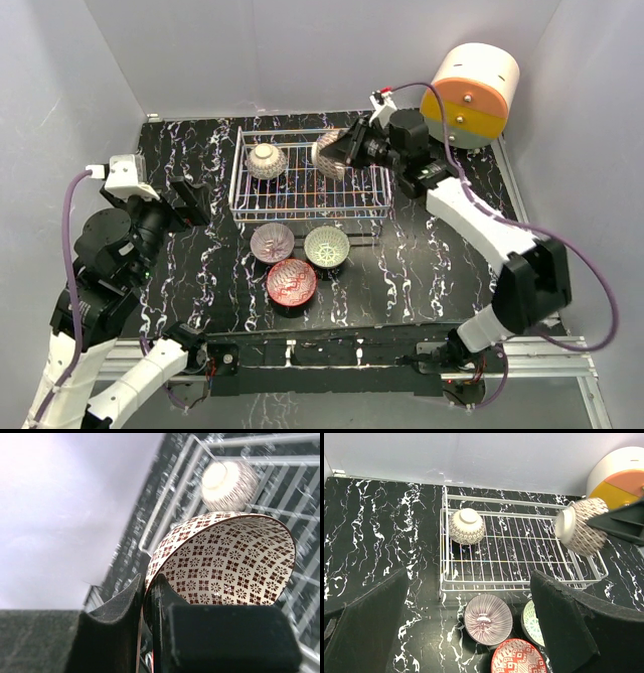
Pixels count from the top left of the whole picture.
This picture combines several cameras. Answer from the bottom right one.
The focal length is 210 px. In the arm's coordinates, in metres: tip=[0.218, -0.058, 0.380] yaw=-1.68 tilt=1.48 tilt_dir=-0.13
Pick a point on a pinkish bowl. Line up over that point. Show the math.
Pinkish bowl: pixel (488, 619)
Going straight down, the gripper lands at: (431, 650)
Error right in the picture ≈ 0.129 m
Error up in the picture ≈ 0.073 m
Picture right, in the arm's axes = (cos(yaw), sin(yaw)) = (cos(-1.68), sin(-1.68)) = (-0.109, -0.994)
Picture up, in the arm's axes = (-sin(yaw), cos(yaw)) = (0.994, -0.109)
Move = error right * picture right + error up * picture up = 0.129 * (-0.109, -0.994) + 0.073 * (0.994, -0.109) = (0.059, -0.136) m
Goal = tip + move = (0.218, -0.058) + (0.059, -0.136) = (0.277, -0.194) m
Length of the move = sqrt(0.059^2 + (-0.136)^2) = 0.148 m
Lined up to begin with (within 0.02 m)? 0.148 >= 0.02, so no
